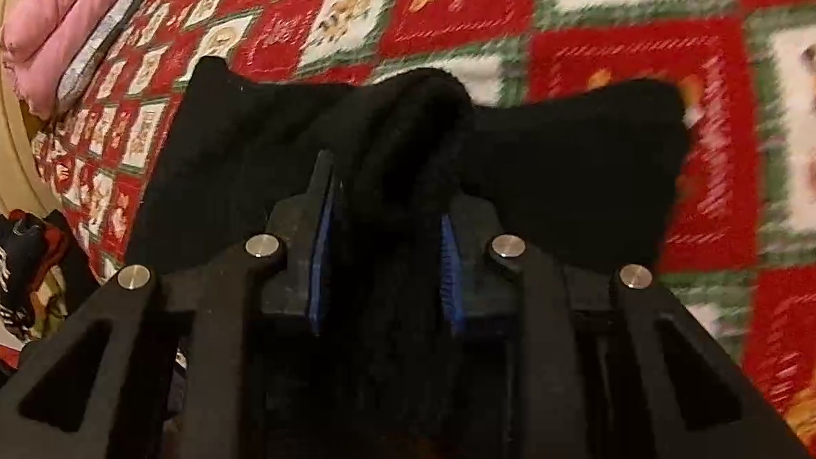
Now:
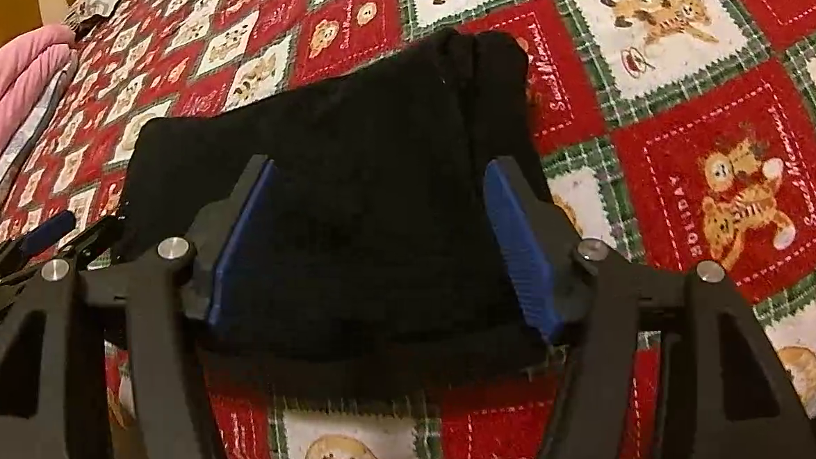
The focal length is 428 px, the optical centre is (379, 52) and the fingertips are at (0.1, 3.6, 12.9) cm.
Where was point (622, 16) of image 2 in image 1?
out of view
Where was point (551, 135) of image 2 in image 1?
[686, 249]
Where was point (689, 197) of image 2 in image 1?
[794, 382]
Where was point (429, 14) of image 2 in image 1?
out of view
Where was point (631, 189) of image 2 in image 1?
[747, 353]
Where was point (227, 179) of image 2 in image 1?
[298, 166]
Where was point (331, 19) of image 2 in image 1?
out of view
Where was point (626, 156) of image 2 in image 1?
[762, 309]
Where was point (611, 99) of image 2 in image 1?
[772, 223]
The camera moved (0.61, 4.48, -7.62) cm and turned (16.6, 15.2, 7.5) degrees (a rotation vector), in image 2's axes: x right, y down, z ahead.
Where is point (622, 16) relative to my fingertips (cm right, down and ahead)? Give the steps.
Match in image 1: out of view, so can't triangulate
Depth ≈ 19.7 cm
Right of the camera ≈ 12.7 cm
Down from the camera ≈ -1.9 cm
Offset = (right, down, depth) - fingertips = (12.7, -1.9, 19.7) - (0.1, 3.6, 12.9) = (12.6, -5.5, 6.8) cm
If I closed now, would that point be between the fingertips? no
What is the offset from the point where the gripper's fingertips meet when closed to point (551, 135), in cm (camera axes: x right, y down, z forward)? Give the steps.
Match in image 1: (686, 249)
Lens distortion: too large to triangulate
Depth ≈ 18.2 cm
Right of the camera ≈ 7.9 cm
Down from the camera ≈ 3.8 cm
Offset = (right, down, depth) - fingertips = (7.9, 3.8, 18.2) - (0.1, 3.6, 12.9) = (7.8, 0.2, 5.3) cm
If I closed now, would that point be between the fingertips? no
